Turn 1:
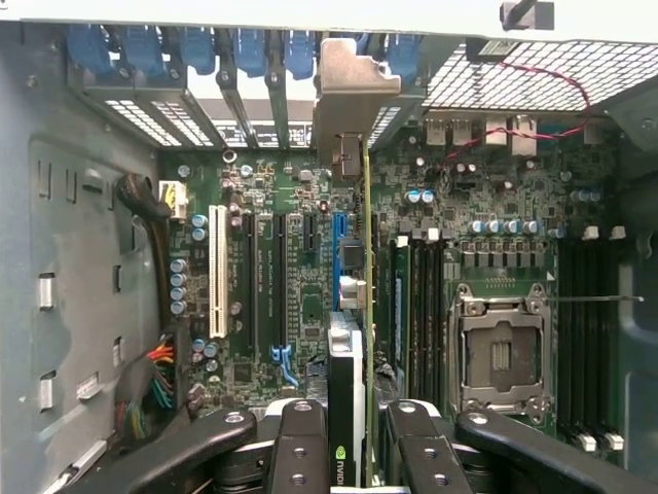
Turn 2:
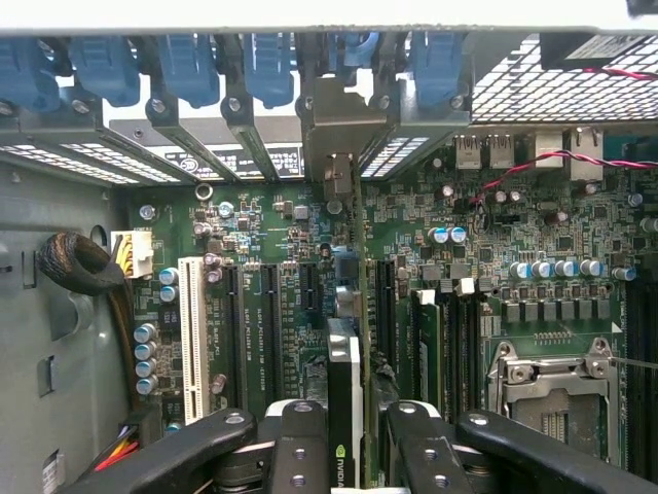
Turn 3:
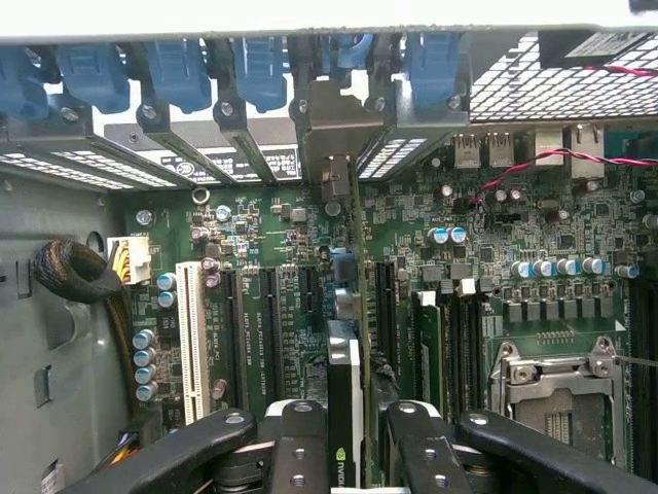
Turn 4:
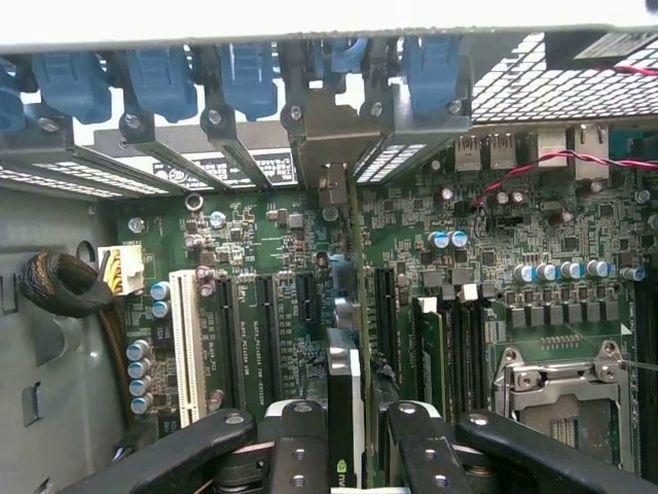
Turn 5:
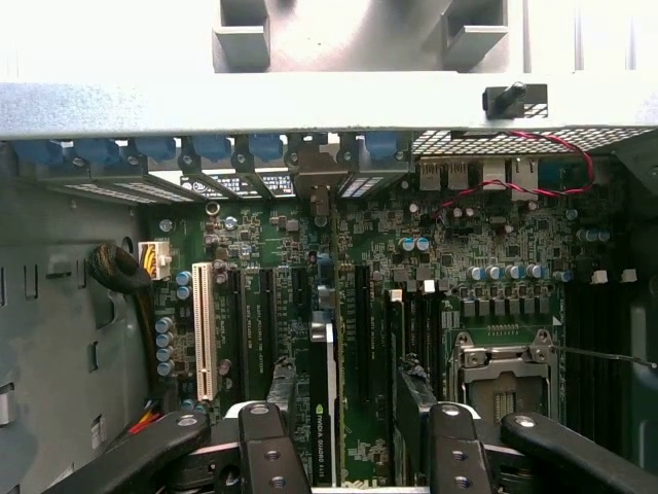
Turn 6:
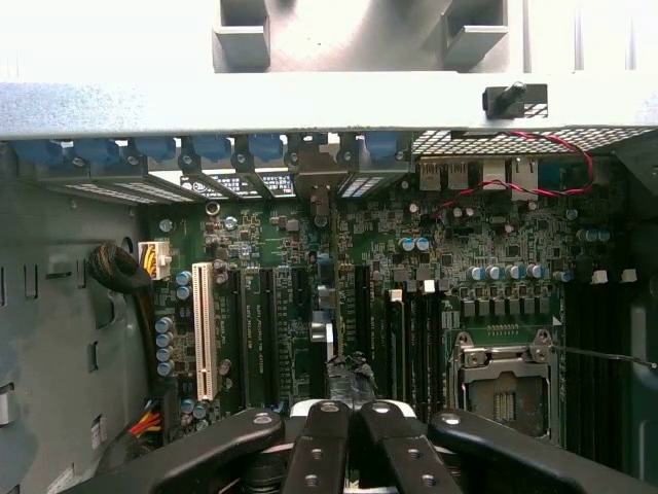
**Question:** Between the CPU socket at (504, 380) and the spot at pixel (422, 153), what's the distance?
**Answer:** 16.2 cm.

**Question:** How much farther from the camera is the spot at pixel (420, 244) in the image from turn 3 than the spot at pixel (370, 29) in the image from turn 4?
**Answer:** 15.7 cm.

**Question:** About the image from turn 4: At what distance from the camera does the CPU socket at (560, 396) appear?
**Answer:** 21.8 cm.

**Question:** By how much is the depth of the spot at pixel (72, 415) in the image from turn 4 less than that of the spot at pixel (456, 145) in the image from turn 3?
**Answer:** 3.1 cm.

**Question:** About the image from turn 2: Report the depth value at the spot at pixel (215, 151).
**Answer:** 22.0 cm.

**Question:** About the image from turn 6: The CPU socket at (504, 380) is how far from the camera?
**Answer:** 27.2 cm.

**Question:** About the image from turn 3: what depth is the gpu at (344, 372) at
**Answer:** 13.6 cm.

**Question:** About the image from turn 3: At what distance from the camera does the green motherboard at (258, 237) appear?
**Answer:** 21.7 cm.

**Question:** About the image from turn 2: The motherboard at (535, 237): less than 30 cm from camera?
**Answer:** Yes.

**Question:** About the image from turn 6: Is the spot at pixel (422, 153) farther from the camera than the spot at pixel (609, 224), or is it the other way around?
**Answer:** The spot at pixel (609, 224).

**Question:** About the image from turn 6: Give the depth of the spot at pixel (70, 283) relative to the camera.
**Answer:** 18.6 cm.

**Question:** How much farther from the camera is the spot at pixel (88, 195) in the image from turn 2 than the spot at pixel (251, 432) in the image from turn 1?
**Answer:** 9.5 cm.

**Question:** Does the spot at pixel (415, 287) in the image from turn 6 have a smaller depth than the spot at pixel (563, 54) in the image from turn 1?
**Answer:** No.

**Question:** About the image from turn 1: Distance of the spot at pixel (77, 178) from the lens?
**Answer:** 17.5 cm.

